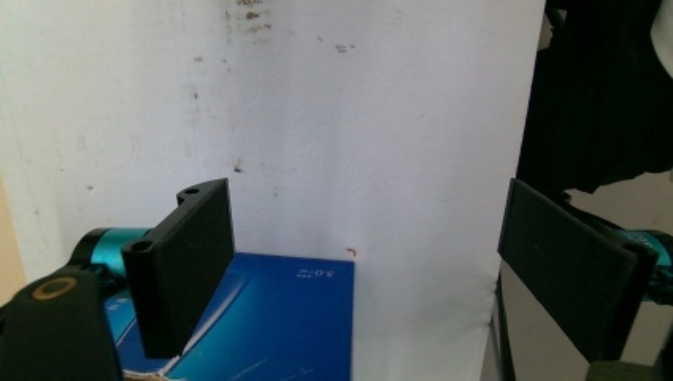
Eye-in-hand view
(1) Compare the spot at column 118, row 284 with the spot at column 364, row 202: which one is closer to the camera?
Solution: The spot at column 118, row 284
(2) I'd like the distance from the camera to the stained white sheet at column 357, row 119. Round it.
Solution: Approx. 31 centimetres
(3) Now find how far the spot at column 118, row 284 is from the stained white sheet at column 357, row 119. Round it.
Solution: Approx. 26 centimetres
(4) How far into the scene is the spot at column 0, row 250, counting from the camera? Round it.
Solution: Approx. 37 centimetres
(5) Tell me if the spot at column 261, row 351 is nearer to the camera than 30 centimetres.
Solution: Yes
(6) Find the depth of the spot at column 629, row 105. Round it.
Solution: Approx. 36 centimetres
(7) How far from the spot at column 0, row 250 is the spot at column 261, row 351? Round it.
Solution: Approx. 35 centimetres
